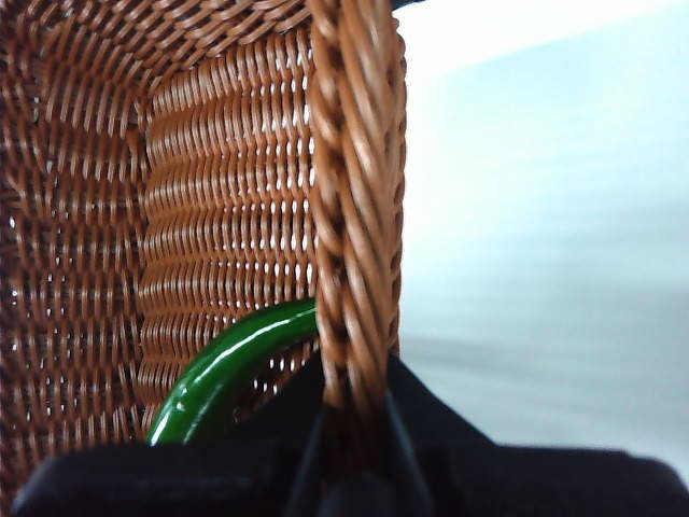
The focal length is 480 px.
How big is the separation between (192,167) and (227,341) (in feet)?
0.379

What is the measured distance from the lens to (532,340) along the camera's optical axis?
27.4 centimetres

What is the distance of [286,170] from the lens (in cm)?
21.0

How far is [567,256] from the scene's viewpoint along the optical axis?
276 millimetres

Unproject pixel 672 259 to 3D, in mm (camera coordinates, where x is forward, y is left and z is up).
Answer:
(244, -159, -1)

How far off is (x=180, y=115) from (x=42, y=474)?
0.225 m

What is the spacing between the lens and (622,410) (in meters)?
0.236

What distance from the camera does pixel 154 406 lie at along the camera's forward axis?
24.7 centimetres

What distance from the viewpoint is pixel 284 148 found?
21.1 cm

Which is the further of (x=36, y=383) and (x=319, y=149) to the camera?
(x=36, y=383)

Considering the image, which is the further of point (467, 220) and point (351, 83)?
point (467, 220)

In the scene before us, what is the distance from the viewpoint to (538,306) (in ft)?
0.910

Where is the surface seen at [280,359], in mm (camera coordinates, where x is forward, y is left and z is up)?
(182, 27, -38)

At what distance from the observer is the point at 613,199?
271 mm

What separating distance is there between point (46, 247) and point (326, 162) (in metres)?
0.206

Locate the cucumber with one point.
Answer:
[221,372]

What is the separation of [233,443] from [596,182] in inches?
10.46

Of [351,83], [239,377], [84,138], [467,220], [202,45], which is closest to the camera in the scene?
[351,83]
